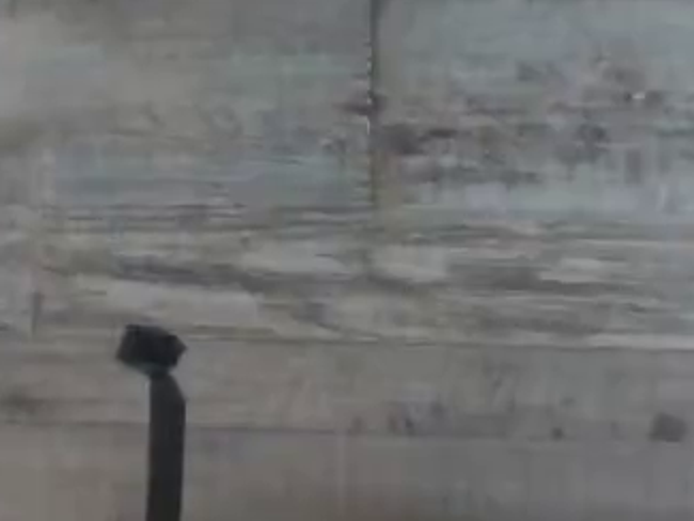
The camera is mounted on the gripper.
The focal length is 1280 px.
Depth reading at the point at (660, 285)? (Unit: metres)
0.666

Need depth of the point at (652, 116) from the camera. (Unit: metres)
0.670

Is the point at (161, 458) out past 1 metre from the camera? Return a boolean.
False

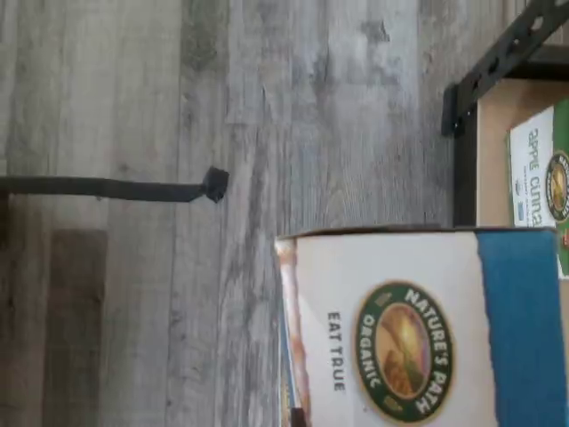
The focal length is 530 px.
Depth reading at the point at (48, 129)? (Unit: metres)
0.559

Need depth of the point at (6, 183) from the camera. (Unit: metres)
0.552

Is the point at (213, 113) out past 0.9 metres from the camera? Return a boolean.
False

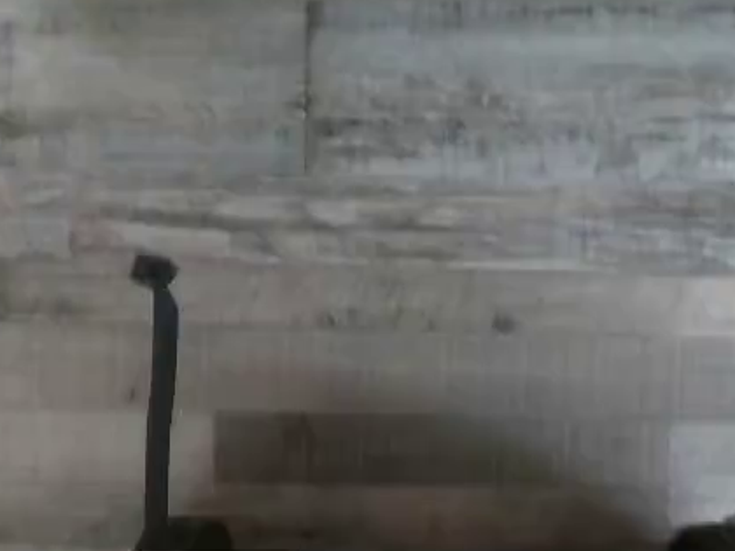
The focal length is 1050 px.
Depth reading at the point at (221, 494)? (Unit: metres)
0.821

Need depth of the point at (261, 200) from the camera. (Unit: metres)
0.816

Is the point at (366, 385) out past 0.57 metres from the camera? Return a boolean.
True

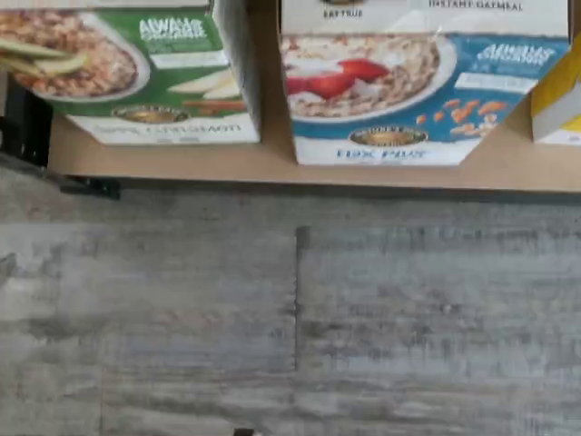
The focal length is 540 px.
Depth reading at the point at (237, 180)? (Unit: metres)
0.442

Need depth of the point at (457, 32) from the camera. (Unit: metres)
0.233

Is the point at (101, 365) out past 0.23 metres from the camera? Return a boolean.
True

